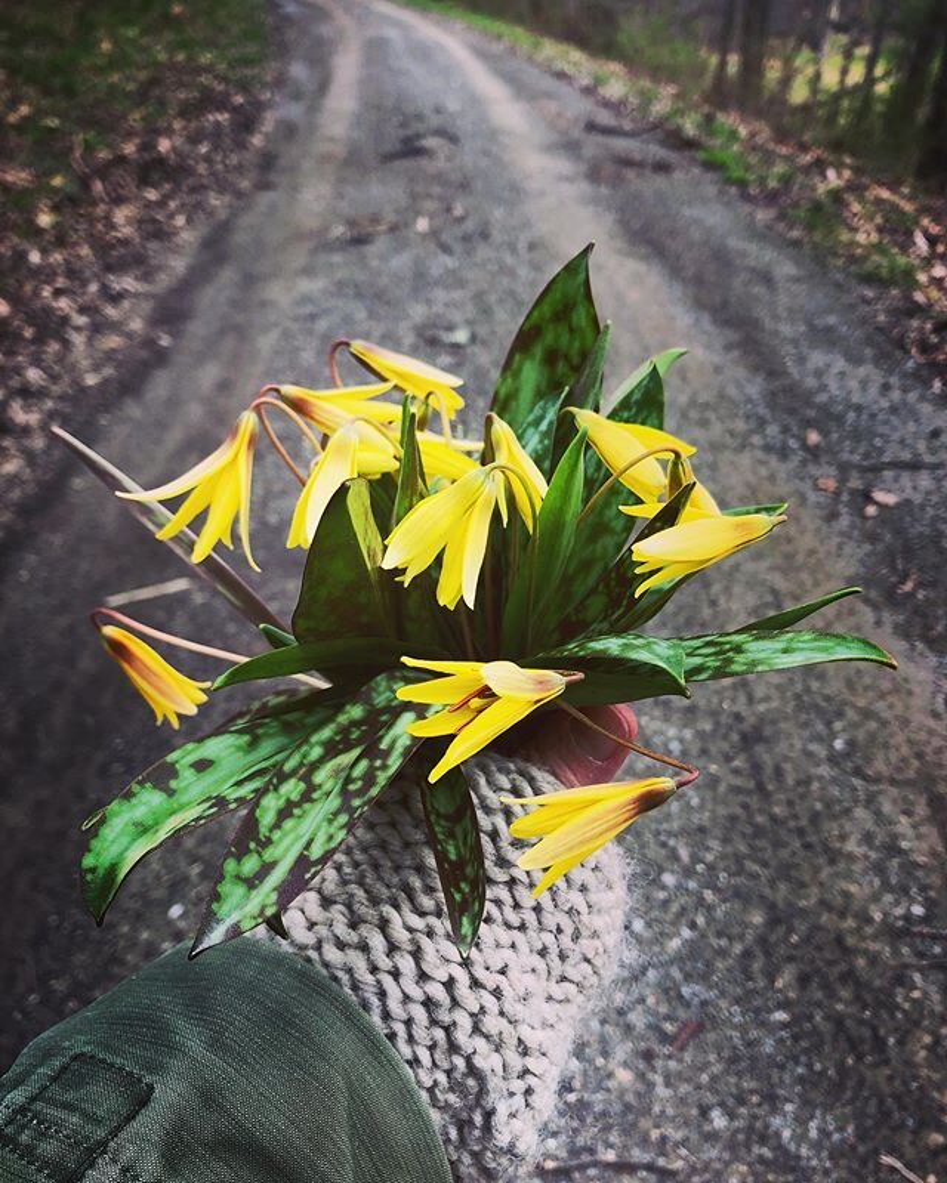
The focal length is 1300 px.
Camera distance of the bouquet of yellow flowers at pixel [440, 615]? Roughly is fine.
35 cm.
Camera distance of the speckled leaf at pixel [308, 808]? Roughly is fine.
30 cm.
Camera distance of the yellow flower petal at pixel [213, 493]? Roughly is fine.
34 cm.
